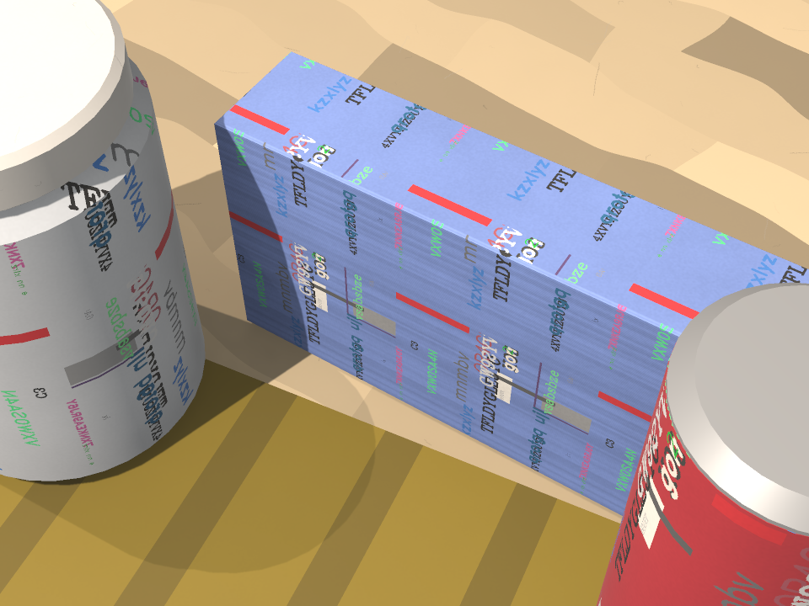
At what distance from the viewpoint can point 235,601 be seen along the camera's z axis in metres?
0.319

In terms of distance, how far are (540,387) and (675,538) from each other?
4.02 inches

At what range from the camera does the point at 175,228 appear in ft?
1.035

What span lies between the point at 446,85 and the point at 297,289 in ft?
0.458

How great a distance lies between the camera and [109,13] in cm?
28.2

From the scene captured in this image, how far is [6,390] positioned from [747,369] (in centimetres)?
18.7

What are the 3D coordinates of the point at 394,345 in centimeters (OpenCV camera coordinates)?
(-0.3, 1.2, 33.9)

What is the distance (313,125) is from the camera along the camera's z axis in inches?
12.24

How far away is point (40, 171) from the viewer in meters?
0.255

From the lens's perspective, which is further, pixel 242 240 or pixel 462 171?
pixel 242 240

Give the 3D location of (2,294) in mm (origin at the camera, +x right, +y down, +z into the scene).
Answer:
(-92, -2, 272)

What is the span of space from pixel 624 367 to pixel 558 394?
28 mm

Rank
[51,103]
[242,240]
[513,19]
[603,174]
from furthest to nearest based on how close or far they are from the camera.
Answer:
[513,19]
[603,174]
[242,240]
[51,103]

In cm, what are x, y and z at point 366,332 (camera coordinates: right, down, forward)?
(-1.1, 0.9, 34.3)

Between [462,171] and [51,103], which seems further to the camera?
[462,171]

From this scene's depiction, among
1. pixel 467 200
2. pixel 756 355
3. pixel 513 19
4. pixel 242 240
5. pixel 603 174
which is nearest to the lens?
pixel 756 355

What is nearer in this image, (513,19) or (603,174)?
(603,174)

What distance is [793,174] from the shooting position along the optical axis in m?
0.422

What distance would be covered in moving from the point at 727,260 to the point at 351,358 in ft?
0.405

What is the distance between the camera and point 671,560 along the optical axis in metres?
0.219

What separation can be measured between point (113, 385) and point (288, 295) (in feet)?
0.206

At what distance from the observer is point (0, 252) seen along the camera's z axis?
0.262m

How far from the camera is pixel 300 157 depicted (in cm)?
30.3
